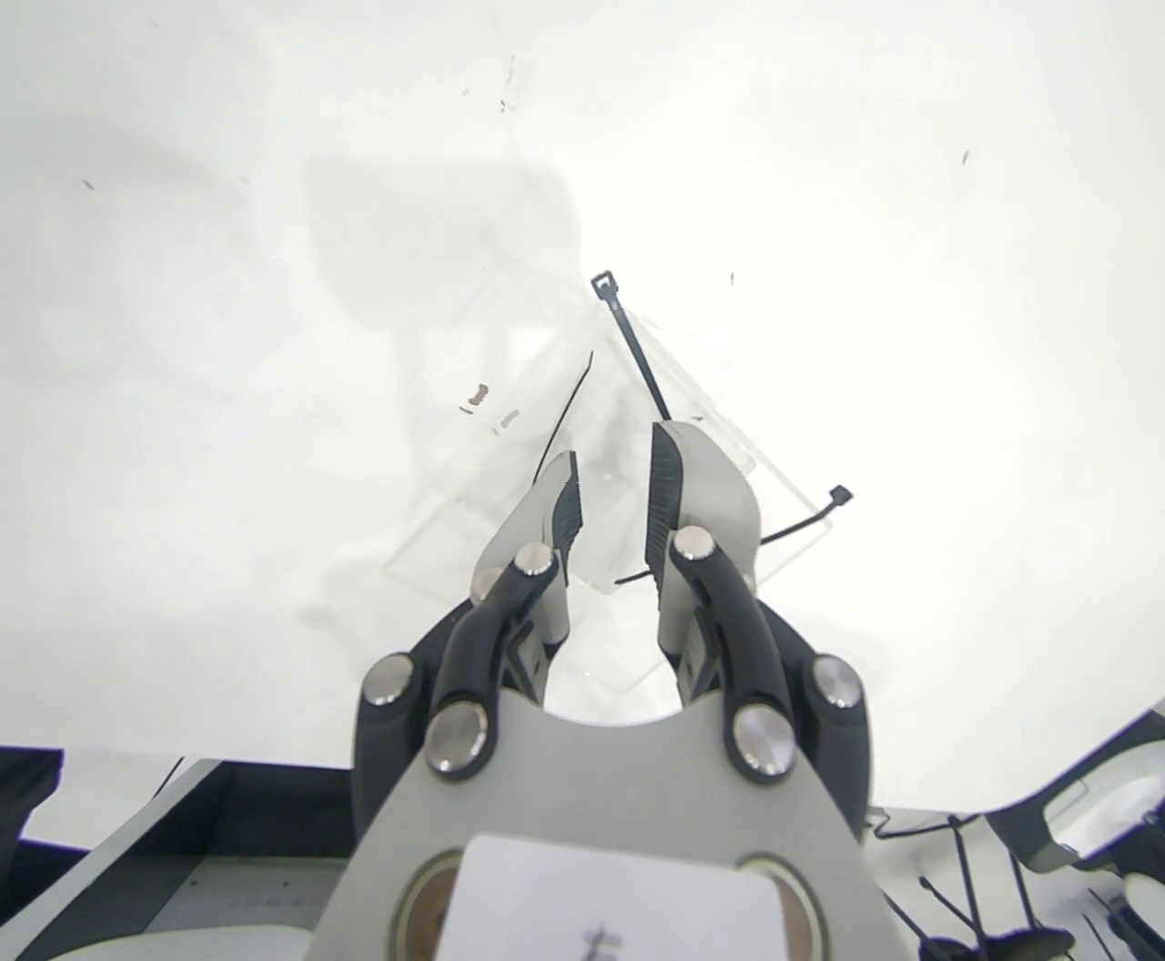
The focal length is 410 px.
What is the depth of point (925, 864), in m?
2.10
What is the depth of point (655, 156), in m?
0.11
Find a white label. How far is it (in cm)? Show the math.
Location: (523, 899)
Edges: (452, 897), (778, 897)
Apparent size = 778 - 452 = 326 px
Physical size ≈ 3.6 cm
Depth = focal length · physical size / apparent size = 410 · 3.6 / 326 = 4.5 cm
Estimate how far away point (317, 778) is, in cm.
44.6
